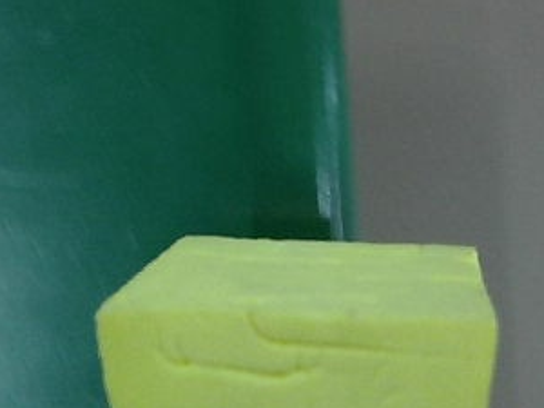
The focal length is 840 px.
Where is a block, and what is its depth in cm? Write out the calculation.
Location: (298, 385)
Edges: (111, 407), (486, 407)
Apparent size = 486 - 111 = 375 px
Physical size: about 6.0 cm
Depth = focal length * physical size / apparent size = 840 * 6.0 / 375 = 13.4 cm
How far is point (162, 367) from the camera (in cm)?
13.6
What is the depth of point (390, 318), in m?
0.130
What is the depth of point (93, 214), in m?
0.213
